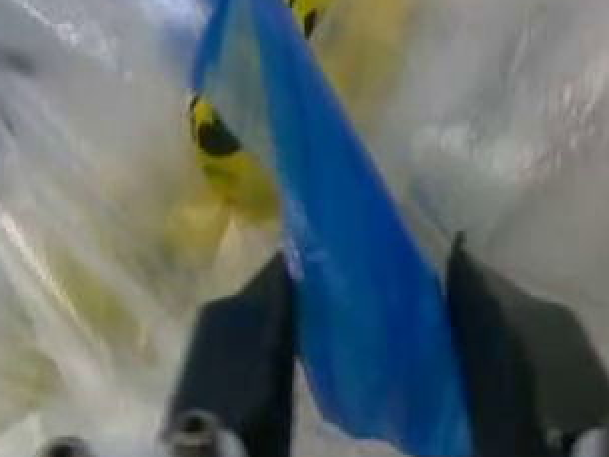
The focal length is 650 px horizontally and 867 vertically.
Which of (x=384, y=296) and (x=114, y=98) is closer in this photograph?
(x=384, y=296)

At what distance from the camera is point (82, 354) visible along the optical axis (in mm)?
199

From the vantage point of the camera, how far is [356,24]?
20.4 centimetres

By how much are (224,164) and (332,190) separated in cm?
7.2

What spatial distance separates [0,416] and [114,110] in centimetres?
7.8

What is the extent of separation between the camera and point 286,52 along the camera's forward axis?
0.134 m

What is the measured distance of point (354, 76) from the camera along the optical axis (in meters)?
0.207

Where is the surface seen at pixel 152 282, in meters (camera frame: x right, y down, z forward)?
(-0.046, 0.013, 0.200)

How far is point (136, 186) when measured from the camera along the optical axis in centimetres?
19.6

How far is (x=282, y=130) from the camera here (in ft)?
0.432

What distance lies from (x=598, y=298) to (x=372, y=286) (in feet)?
0.472

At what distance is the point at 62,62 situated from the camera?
18.8 cm

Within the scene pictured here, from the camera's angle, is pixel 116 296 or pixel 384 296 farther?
pixel 116 296

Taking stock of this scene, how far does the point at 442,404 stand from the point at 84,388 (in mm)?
115

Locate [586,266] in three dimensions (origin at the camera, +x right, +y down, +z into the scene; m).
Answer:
(0.105, 0.011, 0.240)

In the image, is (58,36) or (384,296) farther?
(58,36)

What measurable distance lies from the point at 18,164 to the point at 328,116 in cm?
10.4

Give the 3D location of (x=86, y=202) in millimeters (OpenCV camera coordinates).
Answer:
(-64, -5, 194)

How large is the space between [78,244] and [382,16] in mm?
106

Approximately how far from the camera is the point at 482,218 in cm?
22.9

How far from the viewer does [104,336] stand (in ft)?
0.654
